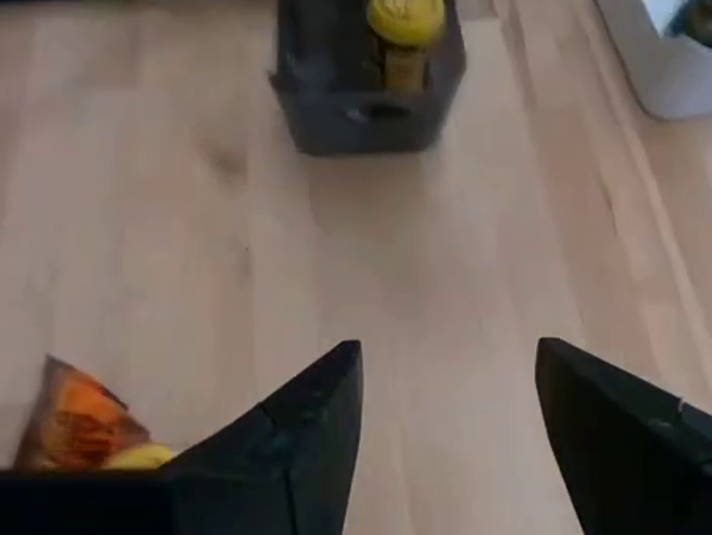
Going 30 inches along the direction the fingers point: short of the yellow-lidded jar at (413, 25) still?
No
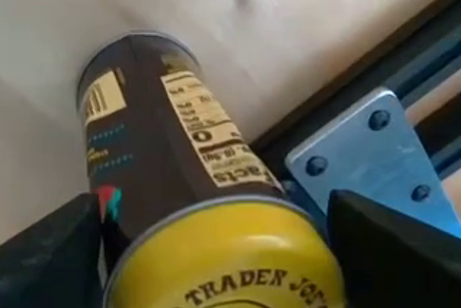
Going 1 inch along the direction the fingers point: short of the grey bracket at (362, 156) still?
Yes
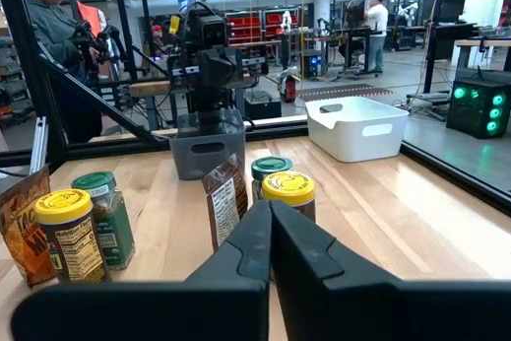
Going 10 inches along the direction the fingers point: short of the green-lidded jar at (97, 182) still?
No
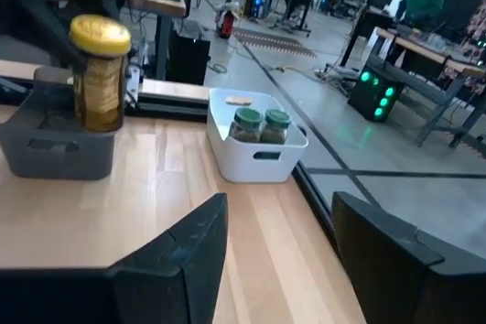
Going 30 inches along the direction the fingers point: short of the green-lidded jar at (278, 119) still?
No
